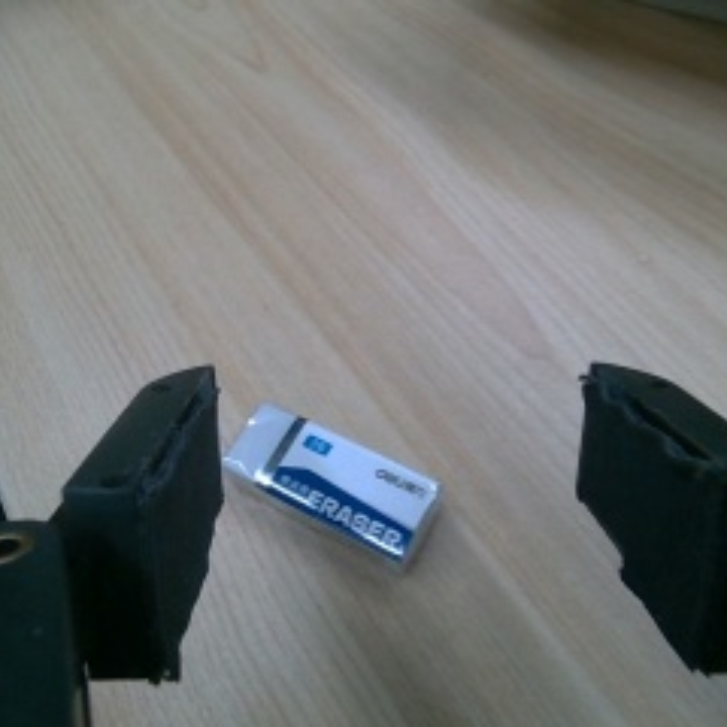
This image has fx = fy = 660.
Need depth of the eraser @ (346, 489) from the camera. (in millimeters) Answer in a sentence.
Relative to the camera, the eraser @ (346, 489) sits at a depth of 128 millimeters.
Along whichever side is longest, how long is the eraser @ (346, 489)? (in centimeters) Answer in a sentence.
The true length of the eraser @ (346, 489), not its pixel size, is 4.2 centimeters.
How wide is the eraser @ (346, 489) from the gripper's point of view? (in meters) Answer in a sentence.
For the eraser @ (346, 489), the width is 0.017 meters.
